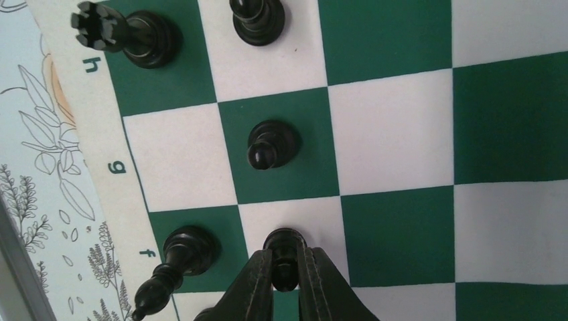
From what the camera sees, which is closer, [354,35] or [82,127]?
[354,35]

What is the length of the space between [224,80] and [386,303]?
10.0cm

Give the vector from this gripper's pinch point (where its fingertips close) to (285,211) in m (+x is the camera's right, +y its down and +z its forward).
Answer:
(-0.002, -0.016, 0.008)

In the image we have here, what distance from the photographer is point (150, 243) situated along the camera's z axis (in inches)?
4.53

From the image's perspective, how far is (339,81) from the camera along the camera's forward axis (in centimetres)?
9.0

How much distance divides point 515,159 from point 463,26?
0.143 feet

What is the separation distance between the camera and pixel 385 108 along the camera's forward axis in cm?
9.0

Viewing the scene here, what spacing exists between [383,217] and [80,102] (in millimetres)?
117

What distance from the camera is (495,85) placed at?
8.4cm

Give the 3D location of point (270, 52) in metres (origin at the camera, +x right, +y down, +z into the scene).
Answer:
(-0.005, -0.035, 0.091)

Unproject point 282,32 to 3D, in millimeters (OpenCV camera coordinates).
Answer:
(-1, -40, 89)

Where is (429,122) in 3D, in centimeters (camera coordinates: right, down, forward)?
(4.5, -1.3, 8.9)

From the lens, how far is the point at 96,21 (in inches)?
2.79

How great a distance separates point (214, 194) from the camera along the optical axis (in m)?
0.106

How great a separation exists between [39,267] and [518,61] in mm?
199

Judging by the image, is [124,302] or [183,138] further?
[124,302]

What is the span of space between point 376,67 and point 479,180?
50 mm

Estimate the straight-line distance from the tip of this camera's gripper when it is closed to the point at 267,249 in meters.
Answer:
0.010

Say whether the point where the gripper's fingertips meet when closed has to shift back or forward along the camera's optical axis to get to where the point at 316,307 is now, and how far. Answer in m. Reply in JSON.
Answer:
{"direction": "back", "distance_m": 0.035}

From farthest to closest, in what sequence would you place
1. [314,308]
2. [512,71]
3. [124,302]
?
[124,302] → [512,71] → [314,308]

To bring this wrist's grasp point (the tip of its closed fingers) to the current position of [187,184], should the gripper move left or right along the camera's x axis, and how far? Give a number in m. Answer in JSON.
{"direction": "left", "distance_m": 0.038}

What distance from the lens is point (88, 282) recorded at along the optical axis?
0.415ft

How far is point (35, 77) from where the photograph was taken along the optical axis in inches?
4.16

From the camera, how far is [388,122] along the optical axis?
91 mm

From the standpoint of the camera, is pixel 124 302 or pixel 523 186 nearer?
pixel 523 186

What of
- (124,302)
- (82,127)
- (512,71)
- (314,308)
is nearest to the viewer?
(314,308)

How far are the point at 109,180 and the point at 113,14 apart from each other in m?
0.064
